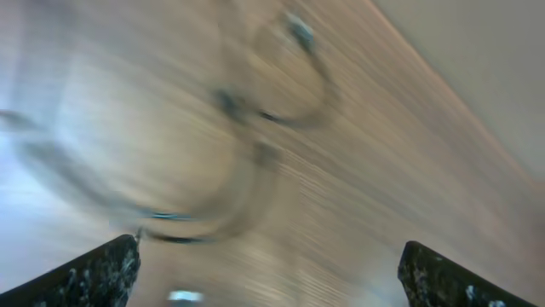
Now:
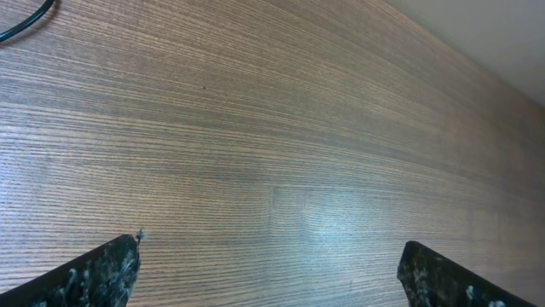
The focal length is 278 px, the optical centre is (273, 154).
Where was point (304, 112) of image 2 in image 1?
[435, 211]
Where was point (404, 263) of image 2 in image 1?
on the gripper
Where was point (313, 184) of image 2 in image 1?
hidden
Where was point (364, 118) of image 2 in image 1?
[472, 228]
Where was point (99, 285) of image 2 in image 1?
on the gripper
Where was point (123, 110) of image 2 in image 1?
[343, 176]
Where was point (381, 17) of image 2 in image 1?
[492, 151]
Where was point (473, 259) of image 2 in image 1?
out of view
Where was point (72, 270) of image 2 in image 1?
on the gripper
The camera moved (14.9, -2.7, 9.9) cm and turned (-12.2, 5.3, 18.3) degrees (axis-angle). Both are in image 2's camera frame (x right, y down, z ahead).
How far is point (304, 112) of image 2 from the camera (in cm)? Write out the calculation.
Match in image 1: (435, 211)
Lens distortion: small
Without the rotation = (435, 211) rotated by (12.2, -5.3, -18.3) degrees = (402, 104)
Shift in x = 402 - 304 = 98 px
Pixels from centre = 402 - 273 = 129 px
Depth = (focal length * move right - pixels from centre * move ahead) / shift = (278 * 14.9 - 129 * 9.9) / 98 = (4142.2 - 1277.1) / 98 = 2865.1 / 98 = 29.2 cm
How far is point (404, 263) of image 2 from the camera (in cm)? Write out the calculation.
Match in image 1: it moves with the camera, so can't triangulate
Estimated depth ~ 9.4 cm
